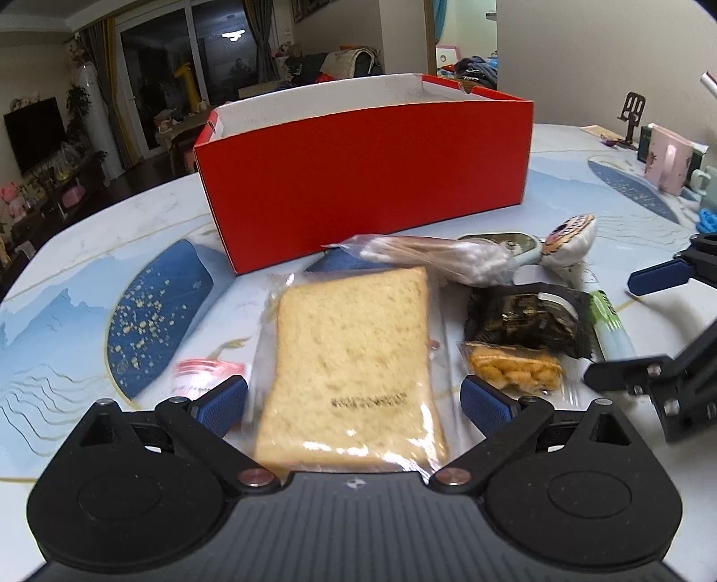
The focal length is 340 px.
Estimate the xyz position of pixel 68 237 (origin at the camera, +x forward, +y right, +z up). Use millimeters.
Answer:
(392, -466, 100)

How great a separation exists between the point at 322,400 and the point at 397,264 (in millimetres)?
100

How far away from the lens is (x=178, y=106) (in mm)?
3484

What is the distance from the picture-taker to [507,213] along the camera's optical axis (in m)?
0.287

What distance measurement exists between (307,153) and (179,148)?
3.307 meters

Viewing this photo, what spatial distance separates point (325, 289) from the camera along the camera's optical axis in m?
0.181

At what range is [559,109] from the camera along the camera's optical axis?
2.416 ft

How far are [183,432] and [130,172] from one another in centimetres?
469.7

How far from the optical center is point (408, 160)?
23.1 centimetres

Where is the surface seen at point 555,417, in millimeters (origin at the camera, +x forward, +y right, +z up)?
(82, 60, -36)

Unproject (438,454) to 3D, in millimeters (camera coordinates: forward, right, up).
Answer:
(113, 32, -58)

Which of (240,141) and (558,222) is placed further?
(558,222)

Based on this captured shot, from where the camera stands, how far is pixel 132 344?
20.8 centimetres

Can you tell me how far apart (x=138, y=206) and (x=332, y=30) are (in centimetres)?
269.7

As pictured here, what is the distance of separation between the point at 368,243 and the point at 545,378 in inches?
5.11

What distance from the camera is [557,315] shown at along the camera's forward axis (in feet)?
0.495

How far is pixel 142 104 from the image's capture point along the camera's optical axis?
128.93 inches

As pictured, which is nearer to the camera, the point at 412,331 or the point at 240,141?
the point at 412,331

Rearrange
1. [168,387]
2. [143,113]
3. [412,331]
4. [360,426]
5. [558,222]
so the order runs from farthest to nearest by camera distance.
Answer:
[143,113]
[558,222]
[168,387]
[412,331]
[360,426]

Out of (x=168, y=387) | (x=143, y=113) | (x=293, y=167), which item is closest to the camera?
(x=168, y=387)

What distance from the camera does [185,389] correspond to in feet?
0.562

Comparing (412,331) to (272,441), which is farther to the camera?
(412,331)

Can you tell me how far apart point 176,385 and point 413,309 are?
144mm
